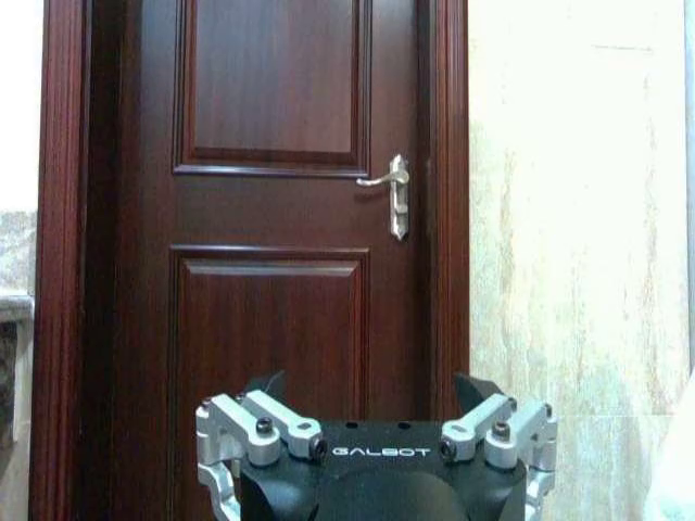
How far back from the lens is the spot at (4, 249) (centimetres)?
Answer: 66.9 centimetres
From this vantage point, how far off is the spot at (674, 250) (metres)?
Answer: 0.787 metres
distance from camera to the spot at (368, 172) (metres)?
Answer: 0.847 metres
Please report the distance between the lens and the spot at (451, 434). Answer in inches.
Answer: 5.3 inches
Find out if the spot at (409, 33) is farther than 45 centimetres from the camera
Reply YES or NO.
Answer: YES
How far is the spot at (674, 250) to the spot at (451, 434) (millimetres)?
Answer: 941 millimetres
